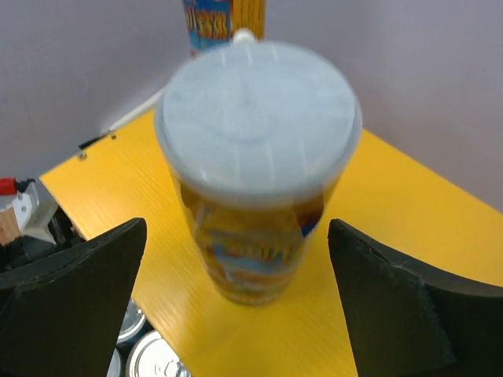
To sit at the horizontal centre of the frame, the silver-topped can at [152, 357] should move right.
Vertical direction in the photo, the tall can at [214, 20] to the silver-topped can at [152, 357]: down.
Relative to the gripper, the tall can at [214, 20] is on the left.
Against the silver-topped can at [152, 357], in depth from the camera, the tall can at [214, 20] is closer.
